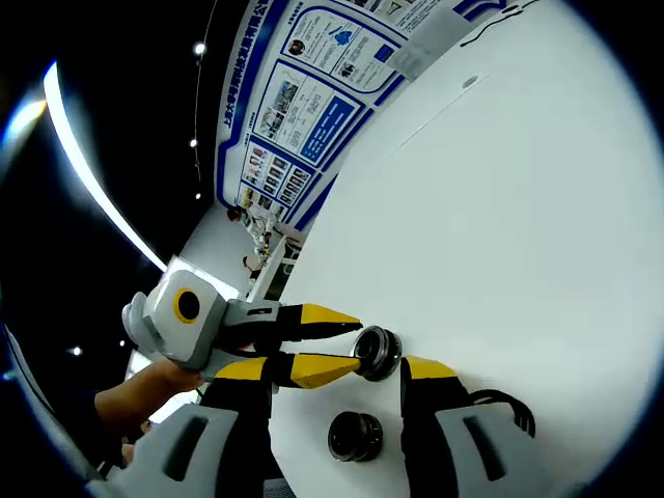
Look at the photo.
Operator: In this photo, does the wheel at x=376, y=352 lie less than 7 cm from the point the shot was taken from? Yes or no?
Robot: no
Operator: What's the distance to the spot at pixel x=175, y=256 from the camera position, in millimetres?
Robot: roughly 3506 mm
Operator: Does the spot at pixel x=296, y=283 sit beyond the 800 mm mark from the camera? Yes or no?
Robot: no
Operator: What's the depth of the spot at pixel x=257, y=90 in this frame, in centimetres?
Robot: roughly 185.5 cm
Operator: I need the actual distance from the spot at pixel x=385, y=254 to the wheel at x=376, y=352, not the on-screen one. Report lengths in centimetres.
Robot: roughly 12.7 cm
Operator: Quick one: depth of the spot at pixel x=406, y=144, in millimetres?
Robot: roughly 371 mm
